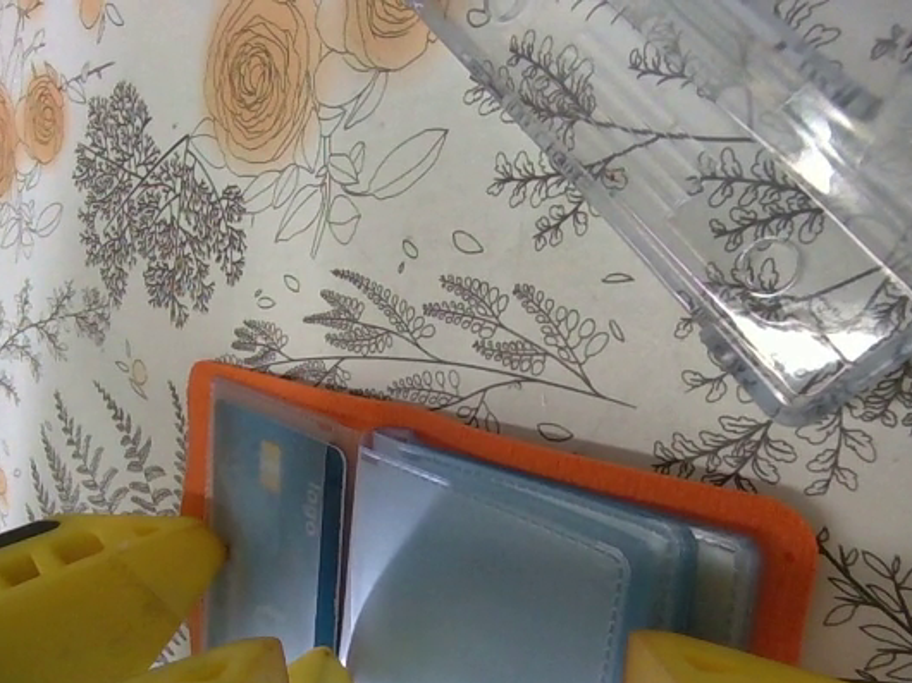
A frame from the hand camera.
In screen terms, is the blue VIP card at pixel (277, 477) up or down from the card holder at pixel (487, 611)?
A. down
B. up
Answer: B
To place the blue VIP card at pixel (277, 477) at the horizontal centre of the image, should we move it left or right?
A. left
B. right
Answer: B
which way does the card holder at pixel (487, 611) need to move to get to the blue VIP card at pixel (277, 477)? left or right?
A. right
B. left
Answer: B
